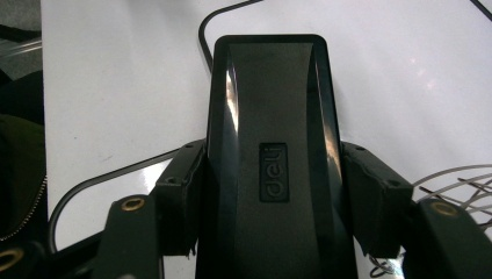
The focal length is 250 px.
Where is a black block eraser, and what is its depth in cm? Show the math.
Pixel: (273, 145)
Opposite edges: (208, 156), (339, 156)
Size in the image = 339 - 208 = 131 px
Physical size ~ 4.1 cm
Distance = focal length * physical size / size in the image = 250 * 4.1 / 131 = 7.8 cm
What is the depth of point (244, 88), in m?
0.09
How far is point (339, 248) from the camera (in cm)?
6.8
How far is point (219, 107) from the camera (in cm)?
8.6
